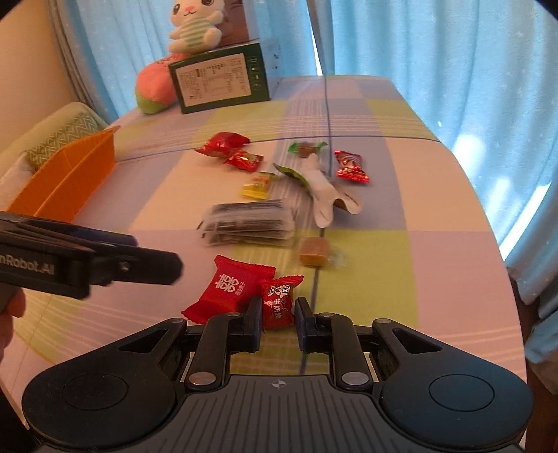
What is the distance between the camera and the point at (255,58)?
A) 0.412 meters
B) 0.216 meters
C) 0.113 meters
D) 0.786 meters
A
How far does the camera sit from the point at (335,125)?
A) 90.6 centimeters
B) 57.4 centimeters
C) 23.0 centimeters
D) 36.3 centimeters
D
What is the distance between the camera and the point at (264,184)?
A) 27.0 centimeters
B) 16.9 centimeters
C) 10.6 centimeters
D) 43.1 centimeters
A
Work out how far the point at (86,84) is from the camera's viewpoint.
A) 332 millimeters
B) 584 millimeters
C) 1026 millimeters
C
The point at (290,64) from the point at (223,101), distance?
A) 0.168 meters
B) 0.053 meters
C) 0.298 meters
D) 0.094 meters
C
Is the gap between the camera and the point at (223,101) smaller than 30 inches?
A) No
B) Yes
B
